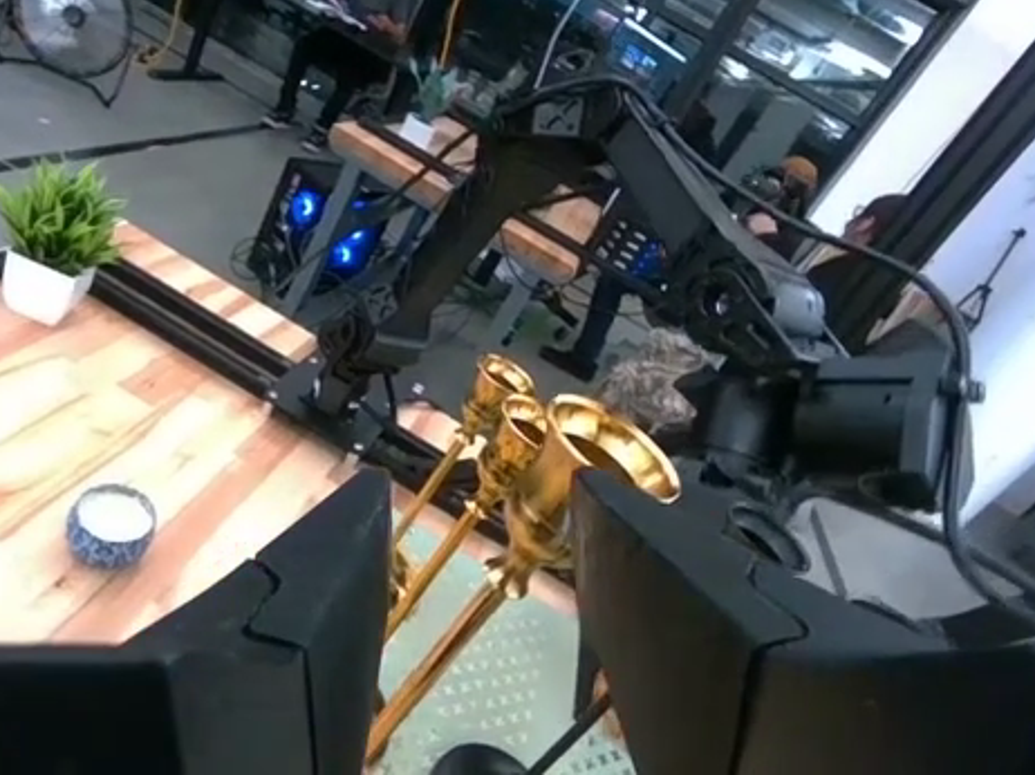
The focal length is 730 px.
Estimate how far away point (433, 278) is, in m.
0.691
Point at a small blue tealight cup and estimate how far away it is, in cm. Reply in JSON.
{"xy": [113, 514], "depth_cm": 56.2}
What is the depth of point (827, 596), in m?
0.067
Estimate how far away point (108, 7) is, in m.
4.020
